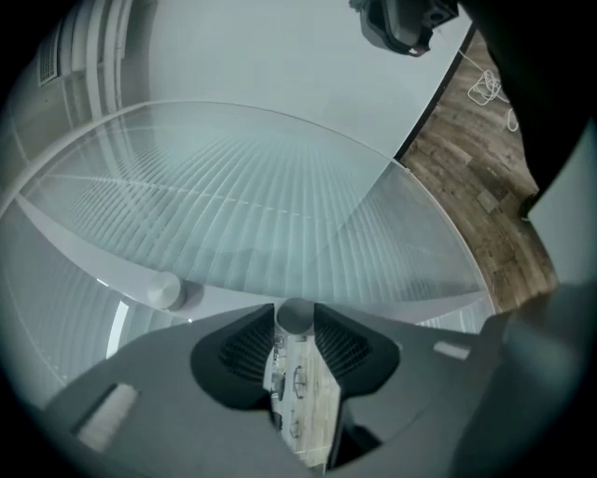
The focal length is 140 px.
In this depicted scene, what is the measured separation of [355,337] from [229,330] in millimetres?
67

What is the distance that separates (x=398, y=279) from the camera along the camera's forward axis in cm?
23.1

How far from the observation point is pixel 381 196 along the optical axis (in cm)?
42.8

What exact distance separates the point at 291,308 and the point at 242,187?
22.9cm

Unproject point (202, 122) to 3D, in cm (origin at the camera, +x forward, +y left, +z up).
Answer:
(39.9, 37.7, 45.5)

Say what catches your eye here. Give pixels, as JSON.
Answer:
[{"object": "cable", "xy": [490, 88]}]

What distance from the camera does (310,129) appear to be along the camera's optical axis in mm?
667

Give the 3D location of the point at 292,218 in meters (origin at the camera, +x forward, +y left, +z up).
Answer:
(0.238, 0.010, 0.032)

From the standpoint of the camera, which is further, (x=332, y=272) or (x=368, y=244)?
(x=368, y=244)

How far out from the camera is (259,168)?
0.302m

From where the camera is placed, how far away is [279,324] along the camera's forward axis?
109 millimetres

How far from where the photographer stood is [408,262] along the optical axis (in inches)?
10.73

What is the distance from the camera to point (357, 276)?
207 millimetres

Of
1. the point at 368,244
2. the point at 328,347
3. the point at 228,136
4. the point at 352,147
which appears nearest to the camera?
the point at 328,347

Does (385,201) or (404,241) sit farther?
(385,201)

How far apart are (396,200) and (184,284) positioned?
637 mm

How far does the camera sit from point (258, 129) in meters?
0.461

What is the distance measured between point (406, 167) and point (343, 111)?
849 mm
